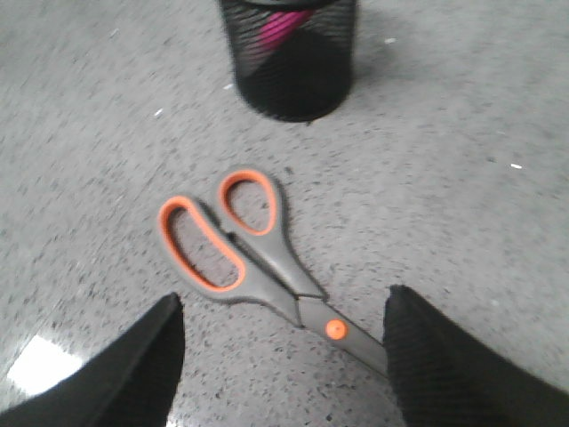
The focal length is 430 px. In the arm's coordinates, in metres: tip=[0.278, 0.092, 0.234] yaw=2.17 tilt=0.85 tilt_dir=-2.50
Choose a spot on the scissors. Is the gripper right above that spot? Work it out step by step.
Scissors: pixel (287, 291)
Where the gripper would land: (304, 376)
Offset right in the picture ≈ -0.006 m
Offset up in the picture ≈ 0.041 m
Picture right, in the arm's axes = (cos(yaw), sin(yaw)) = (cos(2.17), sin(2.17)) = (-0.564, 0.826)
Picture up, in the arm's axes = (-sin(yaw), cos(yaw)) = (-0.826, -0.564)
Move = offset right * picture right + offset up * picture up = -0.006 * (-0.564, 0.826) + 0.041 * (-0.826, -0.564) = (-0.030, -0.028) m
Goal = tip + move = (0.278, 0.092) + (-0.030, -0.028) = (0.248, 0.064) m
Length of the move = sqrt((-0.030)^2 + (-0.028)^2) = 0.041 m
Lined up (within 0.02 m)? 0.041 >= 0.02, so no
